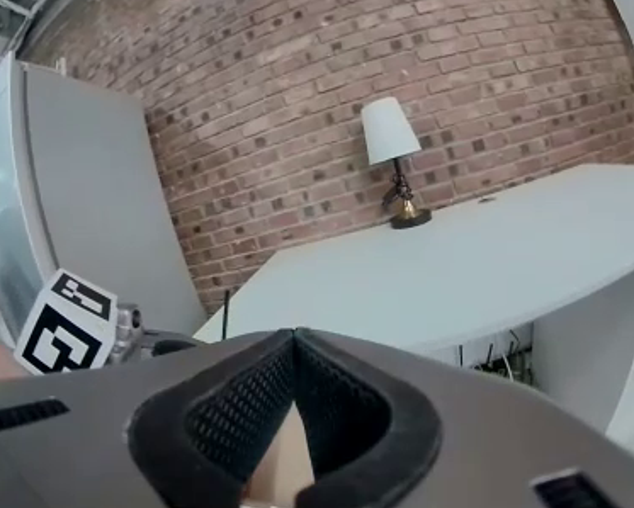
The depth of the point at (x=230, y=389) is 68mm.
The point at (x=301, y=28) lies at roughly 703mm from the camera.
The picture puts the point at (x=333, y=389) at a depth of 82mm.
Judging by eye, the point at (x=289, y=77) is 770mm from the camera.
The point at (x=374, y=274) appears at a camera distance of 546mm.
